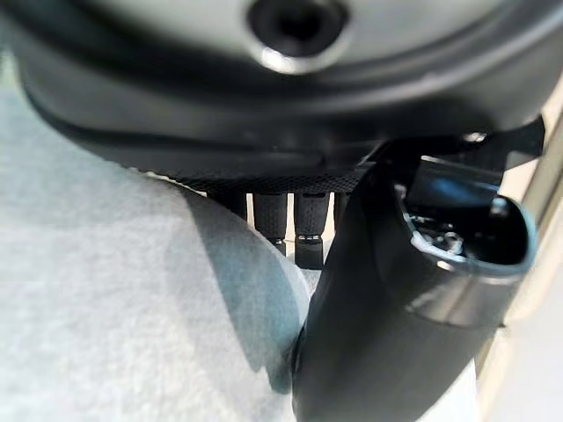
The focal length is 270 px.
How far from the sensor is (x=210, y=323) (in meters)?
0.066

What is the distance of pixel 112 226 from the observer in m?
0.060

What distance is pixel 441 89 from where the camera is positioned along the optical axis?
0.044 meters

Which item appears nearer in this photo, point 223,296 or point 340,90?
point 340,90

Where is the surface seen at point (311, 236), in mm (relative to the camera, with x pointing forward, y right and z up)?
(143, 9, -8)

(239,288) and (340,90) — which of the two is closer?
(340,90)

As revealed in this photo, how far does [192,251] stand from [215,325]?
2.0 cm

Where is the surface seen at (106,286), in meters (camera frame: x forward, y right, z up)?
(0.054, -0.038, -0.013)

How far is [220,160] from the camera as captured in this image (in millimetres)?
61

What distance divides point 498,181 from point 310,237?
0.328 feet

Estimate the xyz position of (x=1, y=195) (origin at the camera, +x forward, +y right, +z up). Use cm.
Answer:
(4.7, -5.2, 0.5)

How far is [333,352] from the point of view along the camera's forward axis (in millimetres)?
69

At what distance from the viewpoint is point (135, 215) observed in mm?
65

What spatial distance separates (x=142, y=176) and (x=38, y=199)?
23 mm

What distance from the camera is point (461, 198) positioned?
5.3 cm

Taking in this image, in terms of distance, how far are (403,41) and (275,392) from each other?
89 millimetres

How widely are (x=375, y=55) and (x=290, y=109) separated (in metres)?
0.016

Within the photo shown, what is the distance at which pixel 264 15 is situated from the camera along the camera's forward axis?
3.6cm

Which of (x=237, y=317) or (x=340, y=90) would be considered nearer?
(x=340, y=90)

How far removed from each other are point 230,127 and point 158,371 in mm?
50

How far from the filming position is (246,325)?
0.075 m
